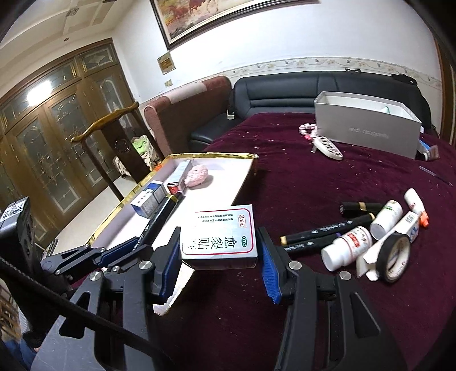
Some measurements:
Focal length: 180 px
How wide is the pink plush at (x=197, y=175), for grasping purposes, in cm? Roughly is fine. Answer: 5
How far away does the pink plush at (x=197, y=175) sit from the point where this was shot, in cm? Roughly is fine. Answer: 35
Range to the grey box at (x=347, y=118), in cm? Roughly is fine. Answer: 30
